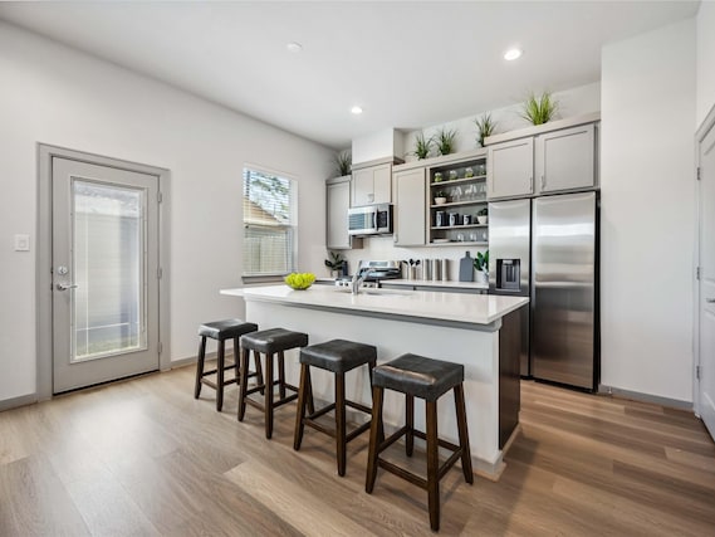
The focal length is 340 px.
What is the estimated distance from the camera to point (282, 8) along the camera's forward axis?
2482 millimetres

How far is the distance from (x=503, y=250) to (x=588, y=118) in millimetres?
1390

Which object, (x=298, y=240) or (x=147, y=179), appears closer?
(x=147, y=179)

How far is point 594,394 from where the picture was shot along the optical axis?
287 cm

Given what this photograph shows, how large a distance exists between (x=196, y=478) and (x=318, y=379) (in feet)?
3.31

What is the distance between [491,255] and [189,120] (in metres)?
3.61

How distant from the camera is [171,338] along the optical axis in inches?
146

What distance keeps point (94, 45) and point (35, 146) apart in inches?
39.1

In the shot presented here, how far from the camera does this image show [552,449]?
2.02m

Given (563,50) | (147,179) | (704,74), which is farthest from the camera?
(147,179)

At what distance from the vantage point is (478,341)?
1829 mm

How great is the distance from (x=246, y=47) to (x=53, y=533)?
337cm

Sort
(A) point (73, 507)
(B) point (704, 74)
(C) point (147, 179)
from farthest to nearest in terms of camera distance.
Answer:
(C) point (147, 179)
(B) point (704, 74)
(A) point (73, 507)

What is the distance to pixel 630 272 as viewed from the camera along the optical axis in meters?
2.74

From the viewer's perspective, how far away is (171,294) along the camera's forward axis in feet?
12.2

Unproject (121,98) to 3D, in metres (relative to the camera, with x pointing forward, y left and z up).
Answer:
(3.32, 2.23, 1.61)

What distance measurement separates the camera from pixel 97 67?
10.4ft

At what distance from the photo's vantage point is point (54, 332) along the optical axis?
2974 millimetres

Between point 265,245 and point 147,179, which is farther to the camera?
point 265,245

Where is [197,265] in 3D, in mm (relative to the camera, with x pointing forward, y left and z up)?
(3924, 1798, 27)

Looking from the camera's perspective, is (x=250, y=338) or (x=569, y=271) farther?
(x=569, y=271)

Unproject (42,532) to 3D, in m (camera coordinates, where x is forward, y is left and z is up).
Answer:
(1.52, 1.35, -1.14)

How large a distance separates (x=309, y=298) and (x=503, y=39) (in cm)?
265
